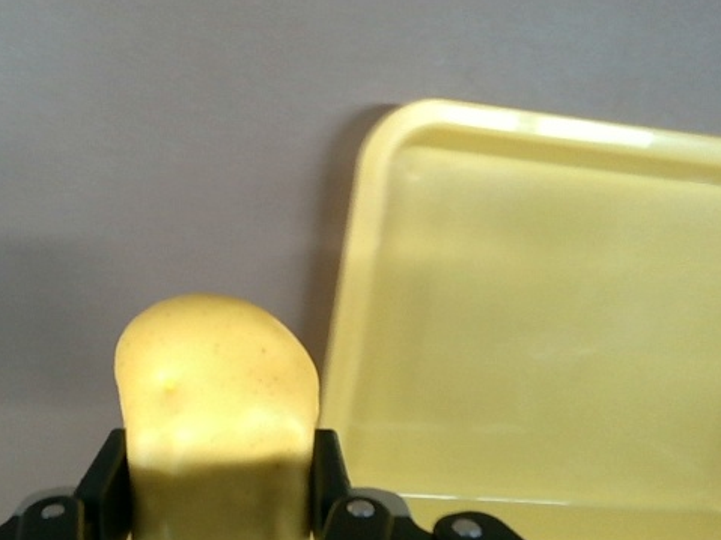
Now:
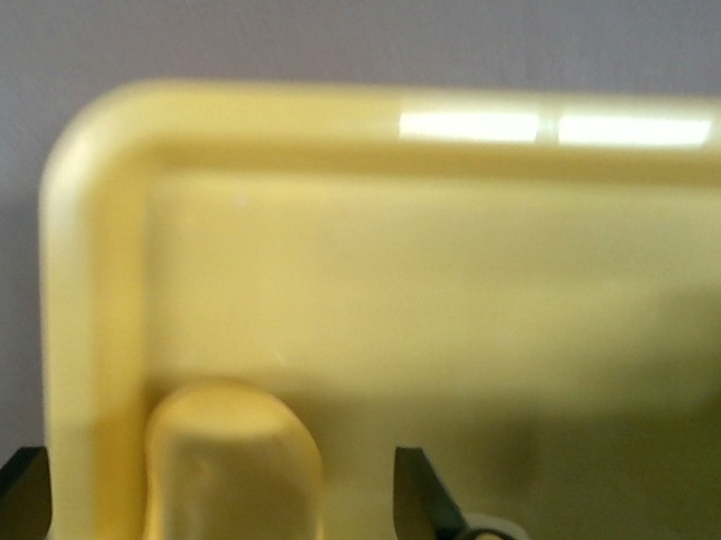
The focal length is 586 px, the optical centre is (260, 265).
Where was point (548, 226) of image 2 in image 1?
[622, 206]
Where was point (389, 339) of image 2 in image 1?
[521, 267]
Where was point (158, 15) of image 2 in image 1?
[416, 55]
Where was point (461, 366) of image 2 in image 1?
[560, 286]
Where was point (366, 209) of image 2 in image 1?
[520, 187]
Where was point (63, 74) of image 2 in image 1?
[351, 85]
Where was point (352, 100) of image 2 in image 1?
[538, 125]
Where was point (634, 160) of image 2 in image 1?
[679, 172]
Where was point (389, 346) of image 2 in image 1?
[521, 271]
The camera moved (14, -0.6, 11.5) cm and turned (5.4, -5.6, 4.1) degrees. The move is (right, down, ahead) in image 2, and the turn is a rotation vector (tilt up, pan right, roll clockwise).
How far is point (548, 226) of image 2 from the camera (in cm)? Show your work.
In image 1: (622, 206)
Lens distortion: small
Corrected for the turn = (622, 206) rotated by (-5.4, 5.6, -4.1) degrees = (700, 230)
Shift in x = 700 - 548 = 152 px
Pixels from centre = 700 - 260 = 440 px
Depth = (focal length * move right - pixels from centre * move ahead) / shift = (586 * 14 - 440 * 11.5) / 152 = (8204 - 5060) / 152 = 3144 / 152 = 20.7 cm
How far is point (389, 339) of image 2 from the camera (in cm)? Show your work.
In image 1: (521, 267)
Lens distortion: small
Corrected for the turn = (521, 267) rotated by (-5.4, 5.6, -4.1) degrees = (595, 302)
Shift in x = 595 - 389 = 206 px
Pixels from centre = 595 - 260 = 335 px
Depth = (focal length * move right - pixels from centre * move ahead) / shift = (586 * 14 - 335 * 11.5) / 206 = (8204 - 3852.5) / 206 = 4351.5 / 206 = 21.1 cm
